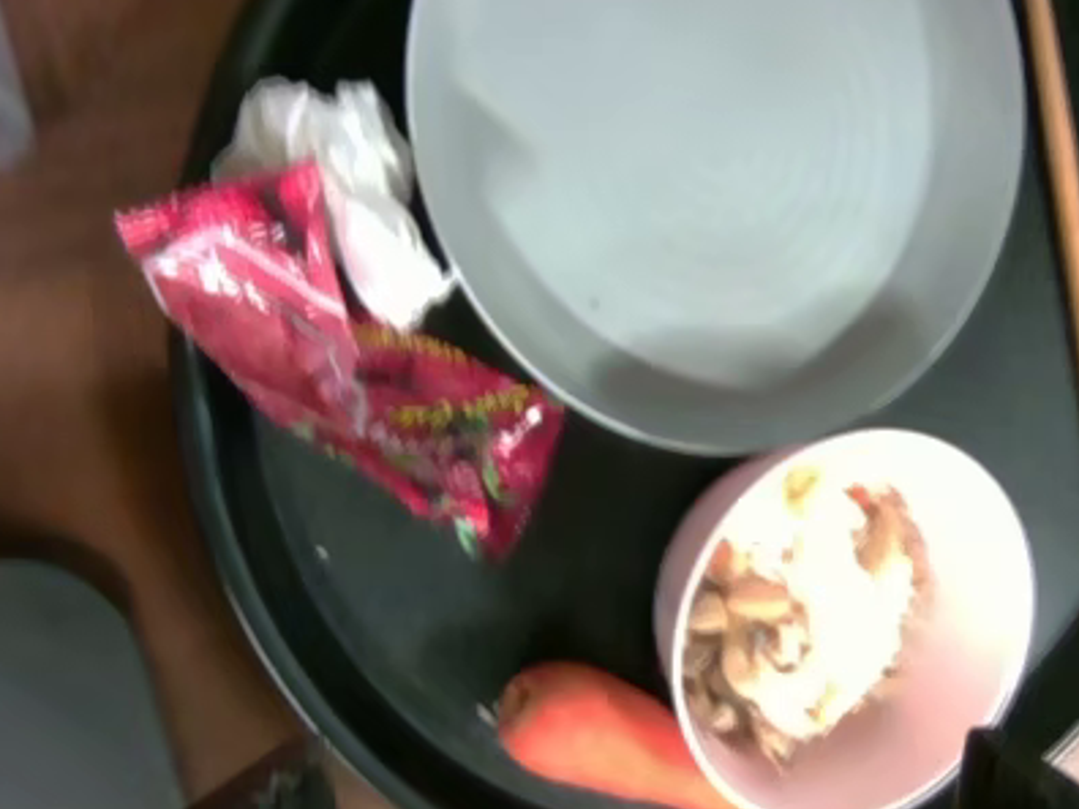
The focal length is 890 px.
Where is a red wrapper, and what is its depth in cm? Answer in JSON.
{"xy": [448, 429], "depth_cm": 23.4}
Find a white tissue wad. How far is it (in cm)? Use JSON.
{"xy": [303, 123], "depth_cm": 19.2}
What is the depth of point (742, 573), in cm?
26.7
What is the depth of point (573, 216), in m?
0.251
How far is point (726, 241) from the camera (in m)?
0.268
